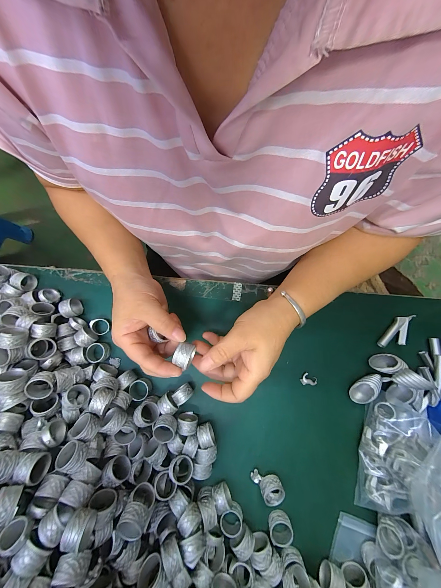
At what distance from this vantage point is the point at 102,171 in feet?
0.58

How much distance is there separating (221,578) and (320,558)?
0.408 ft

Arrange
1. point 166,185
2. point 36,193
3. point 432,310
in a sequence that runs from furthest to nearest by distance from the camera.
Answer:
1. point 36,193
2. point 432,310
3. point 166,185

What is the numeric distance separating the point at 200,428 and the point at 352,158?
317mm

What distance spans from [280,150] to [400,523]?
428mm

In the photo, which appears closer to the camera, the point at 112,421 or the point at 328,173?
the point at 328,173

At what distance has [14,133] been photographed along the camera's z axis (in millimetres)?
181

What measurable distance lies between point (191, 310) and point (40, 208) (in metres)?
1.35

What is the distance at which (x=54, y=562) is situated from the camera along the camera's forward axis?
0.20 metres

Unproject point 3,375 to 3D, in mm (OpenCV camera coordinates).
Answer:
(-250, 94, 239)

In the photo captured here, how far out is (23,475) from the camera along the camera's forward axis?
8.21 inches

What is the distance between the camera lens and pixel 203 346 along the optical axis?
250 mm

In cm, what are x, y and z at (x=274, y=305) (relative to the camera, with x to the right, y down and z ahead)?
(5.5, 1.2, 21.4)

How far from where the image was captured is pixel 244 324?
206 mm

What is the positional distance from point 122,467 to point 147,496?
4.5cm

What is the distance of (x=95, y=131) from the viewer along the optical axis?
6.01 inches

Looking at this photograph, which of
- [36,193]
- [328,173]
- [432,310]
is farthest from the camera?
[36,193]

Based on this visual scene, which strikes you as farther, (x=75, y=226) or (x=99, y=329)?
(x=99, y=329)

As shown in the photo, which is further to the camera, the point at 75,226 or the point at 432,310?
the point at 432,310

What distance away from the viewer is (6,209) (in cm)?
107.1

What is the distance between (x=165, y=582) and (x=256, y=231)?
36.0 centimetres

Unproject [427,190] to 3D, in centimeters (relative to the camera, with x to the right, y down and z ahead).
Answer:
(15.8, -7.9, 15.9)

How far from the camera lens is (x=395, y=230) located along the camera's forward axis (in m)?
0.20
